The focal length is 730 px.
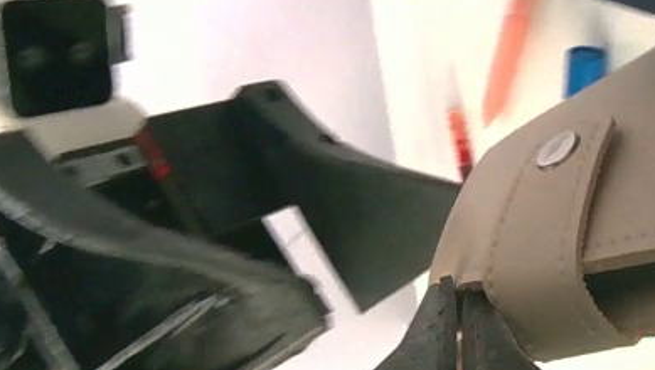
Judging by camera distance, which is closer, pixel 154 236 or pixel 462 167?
pixel 154 236

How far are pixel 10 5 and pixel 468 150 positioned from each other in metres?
0.282

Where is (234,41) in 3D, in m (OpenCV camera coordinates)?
(-0.091, -0.148, 0.790)

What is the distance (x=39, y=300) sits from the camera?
0.710 feet

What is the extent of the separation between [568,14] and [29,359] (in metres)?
0.250

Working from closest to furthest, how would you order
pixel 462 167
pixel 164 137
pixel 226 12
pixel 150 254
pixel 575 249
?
pixel 575 249 < pixel 150 254 < pixel 164 137 < pixel 462 167 < pixel 226 12

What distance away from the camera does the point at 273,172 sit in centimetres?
29.1

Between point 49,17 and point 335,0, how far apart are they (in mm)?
548

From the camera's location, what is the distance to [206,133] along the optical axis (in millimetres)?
290

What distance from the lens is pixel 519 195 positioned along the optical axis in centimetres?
13.7

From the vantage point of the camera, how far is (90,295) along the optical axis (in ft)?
0.721

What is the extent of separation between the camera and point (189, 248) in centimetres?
19.4

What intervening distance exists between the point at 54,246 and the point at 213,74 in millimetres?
583

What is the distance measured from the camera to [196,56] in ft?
2.586

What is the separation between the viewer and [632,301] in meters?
0.116

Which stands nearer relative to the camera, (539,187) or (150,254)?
(539,187)

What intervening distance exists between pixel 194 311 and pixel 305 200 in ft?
0.310

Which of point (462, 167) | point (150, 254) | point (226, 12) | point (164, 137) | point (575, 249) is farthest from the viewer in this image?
point (226, 12)

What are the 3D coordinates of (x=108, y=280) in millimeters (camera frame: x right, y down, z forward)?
(-59, 27, 215)

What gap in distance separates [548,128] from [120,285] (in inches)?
4.98

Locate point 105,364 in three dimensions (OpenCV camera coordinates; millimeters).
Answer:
(-60, 50, 214)

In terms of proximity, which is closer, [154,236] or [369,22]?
[154,236]

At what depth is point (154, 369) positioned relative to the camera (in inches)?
8.26
